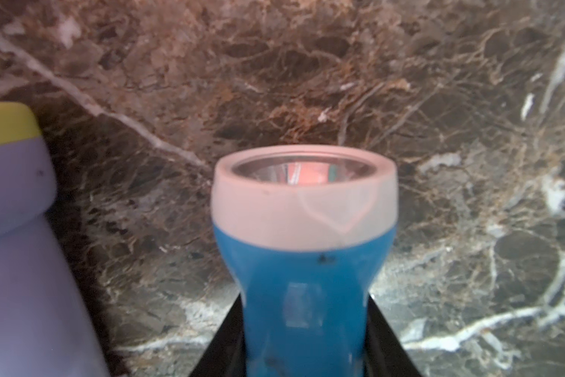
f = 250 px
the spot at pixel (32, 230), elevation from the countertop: 2.0 centimeters
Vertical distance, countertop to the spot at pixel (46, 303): 2.2 centimeters
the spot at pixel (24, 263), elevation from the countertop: 2.4 centimeters
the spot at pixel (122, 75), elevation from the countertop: 0.0 centimeters
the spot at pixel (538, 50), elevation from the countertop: 0.0 centimeters
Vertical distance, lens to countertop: 9.2 centimeters
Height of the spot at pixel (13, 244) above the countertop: 2.5 centimeters
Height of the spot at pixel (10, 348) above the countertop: 3.1 centimeters
